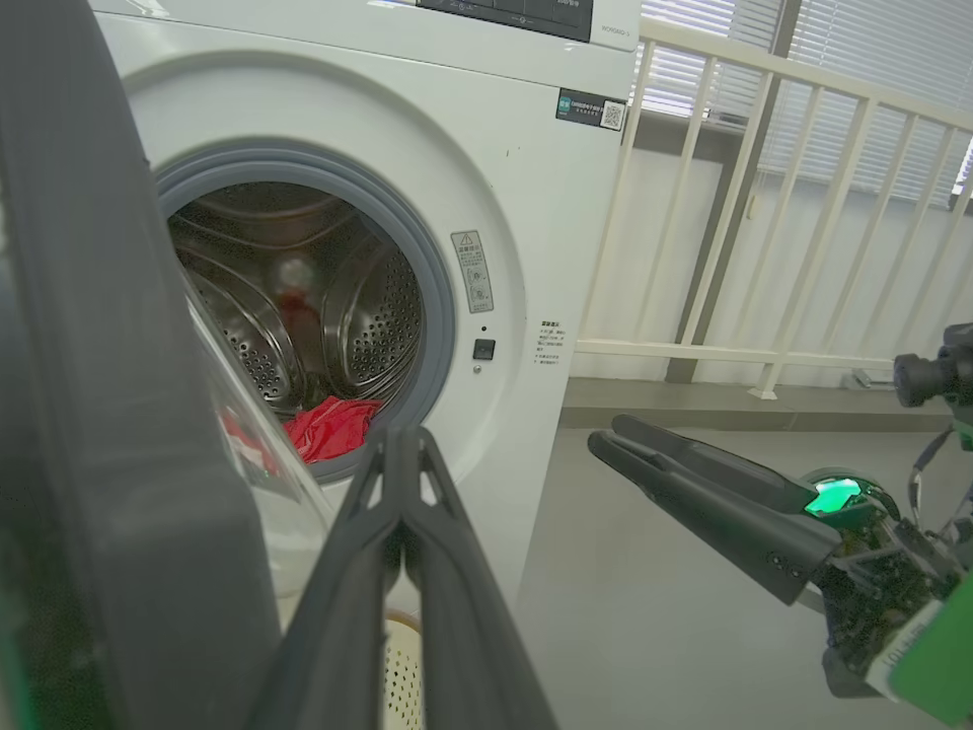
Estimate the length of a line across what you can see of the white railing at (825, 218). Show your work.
Physical size ≈ 92.0 cm
Edges: (794, 364), (856, 80)
Apparent size = √((856 − 794)² + (364 − 80)²) = 291 px
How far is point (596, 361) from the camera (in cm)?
179.1
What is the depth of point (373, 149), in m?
0.424
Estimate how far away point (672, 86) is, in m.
1.374
